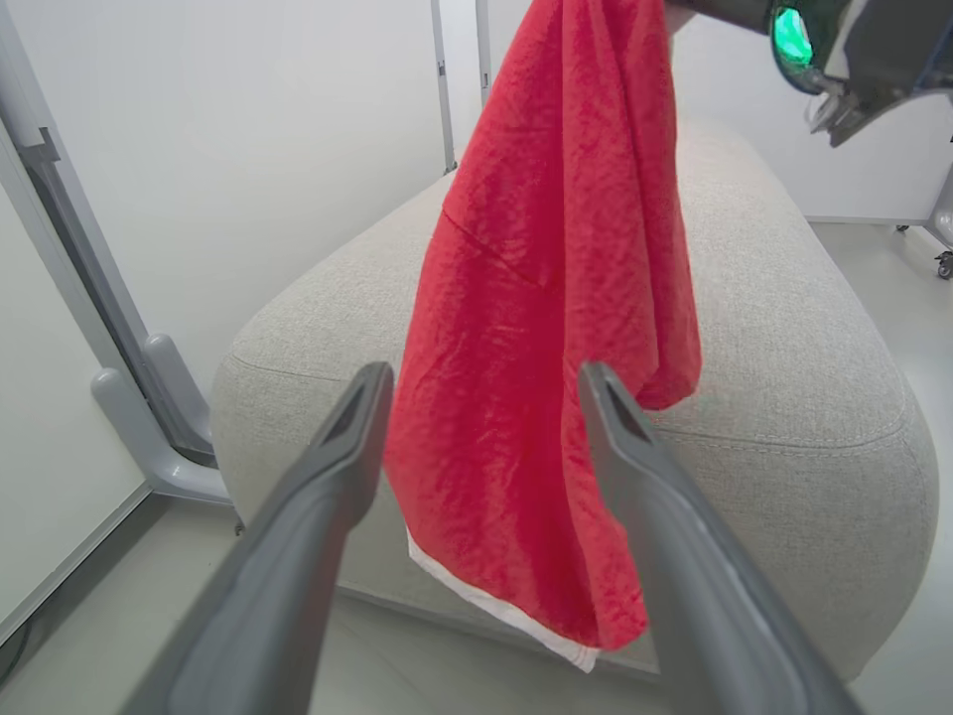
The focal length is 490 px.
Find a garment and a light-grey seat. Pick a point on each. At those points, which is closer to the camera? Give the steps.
Garment: pixel (555, 291), depth ≈ 19.9 cm
Light-grey seat: pixel (798, 433), depth ≈ 27.8 cm
Comparison: 19.9 < 27.8
Closer: garment
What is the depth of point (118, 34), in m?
0.540
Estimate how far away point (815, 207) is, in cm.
131.2
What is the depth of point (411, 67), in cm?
124.2
